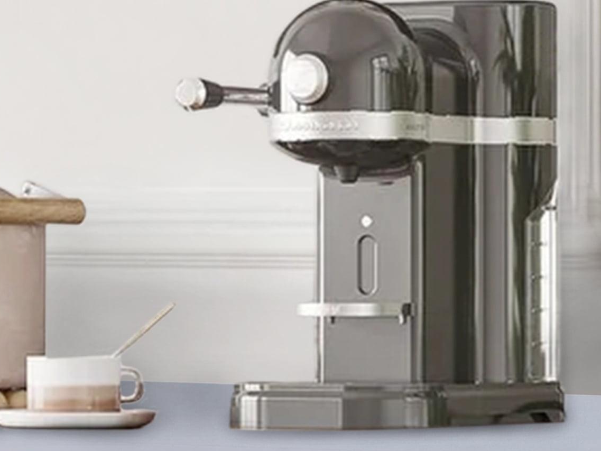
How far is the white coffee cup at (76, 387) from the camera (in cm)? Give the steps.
Edge pixels: (26, 386), (140, 384)
Real size ≈ 8.8 cm
Apparent size = √((140 - 26)² + (386 - 384)²) = 114 px
Focal length ≈ 4930 px
Depth = focal length × real size / apparent size = 4930 × 8.8 / 114 = 380.6 cm
